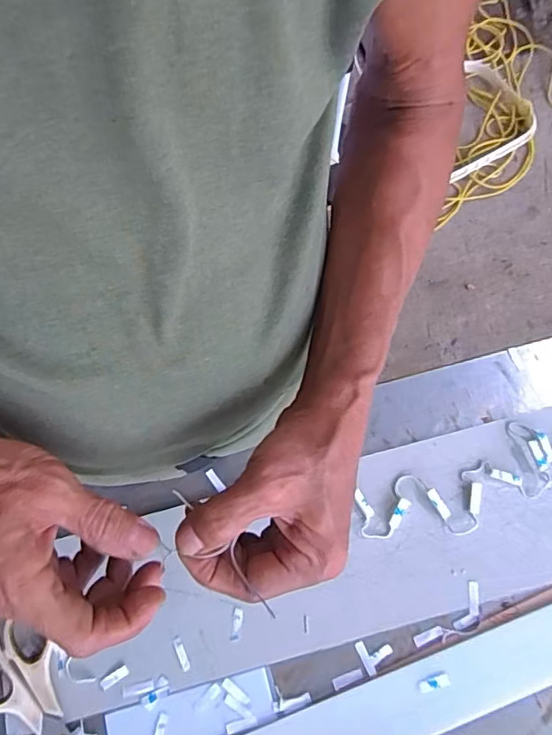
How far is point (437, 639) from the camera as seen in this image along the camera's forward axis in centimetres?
43.9

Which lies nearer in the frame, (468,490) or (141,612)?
(141,612)

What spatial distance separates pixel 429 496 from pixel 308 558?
0.22 m

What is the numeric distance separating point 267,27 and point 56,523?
9.55 inches

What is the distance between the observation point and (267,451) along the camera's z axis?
10.81 inches

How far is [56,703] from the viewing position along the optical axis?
410 mm

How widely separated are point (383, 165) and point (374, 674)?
0.39 metres

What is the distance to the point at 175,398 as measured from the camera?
288 millimetres

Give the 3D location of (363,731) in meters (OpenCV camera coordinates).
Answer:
(0.066, 0.281, 0.416)

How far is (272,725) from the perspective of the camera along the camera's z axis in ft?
1.37

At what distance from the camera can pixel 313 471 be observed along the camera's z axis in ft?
0.90

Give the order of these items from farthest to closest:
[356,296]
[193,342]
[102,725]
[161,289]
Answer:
1. [102,725]
2. [356,296]
3. [193,342]
4. [161,289]

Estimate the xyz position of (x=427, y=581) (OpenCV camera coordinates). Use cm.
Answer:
(12.6, 17.9, 44.9)

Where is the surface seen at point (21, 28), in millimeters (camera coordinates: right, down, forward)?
(-78, -103, 148)

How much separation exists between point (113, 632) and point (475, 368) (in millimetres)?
395

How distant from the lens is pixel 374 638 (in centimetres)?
44.0

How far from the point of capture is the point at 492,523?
46.3cm

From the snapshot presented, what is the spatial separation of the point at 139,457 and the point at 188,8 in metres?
0.24

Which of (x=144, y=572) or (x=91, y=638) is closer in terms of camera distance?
(x=91, y=638)

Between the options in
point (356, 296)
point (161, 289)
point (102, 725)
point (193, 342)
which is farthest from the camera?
point (102, 725)

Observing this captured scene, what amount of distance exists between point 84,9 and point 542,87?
5.937 feet

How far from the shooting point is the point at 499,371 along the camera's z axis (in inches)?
19.96
